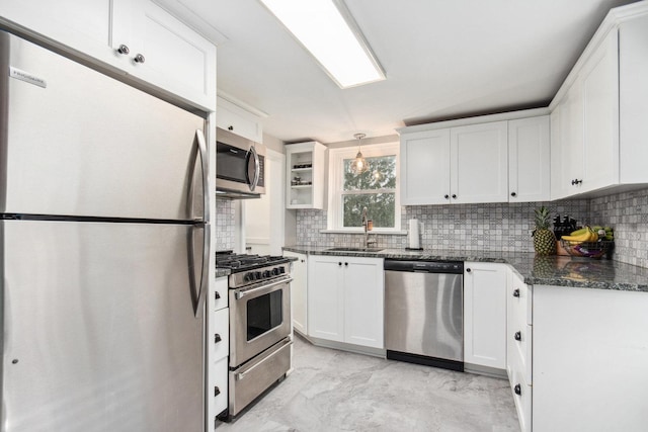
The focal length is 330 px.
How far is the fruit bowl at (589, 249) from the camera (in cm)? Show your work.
Edge pixels: (557, 248), (613, 250)
Physical span ~ 39.7 cm
Apparent span = sqrt((613 - 557)**2 + (250 - 248)**2) = 56 px
Distance from the camera = focal length * physical span / apparent span = 330 * 39.7 / 56 = 233.9 cm
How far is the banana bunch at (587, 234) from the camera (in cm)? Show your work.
Edge pixels: (560, 237), (613, 232)
Physical span ~ 38.2 cm
Apparent span = sqrt((613 - 560)**2 + (237 - 232)**2) = 53 px
Distance from the camera = focal length * physical span / apparent span = 330 * 38.2 / 53 = 237.8 cm
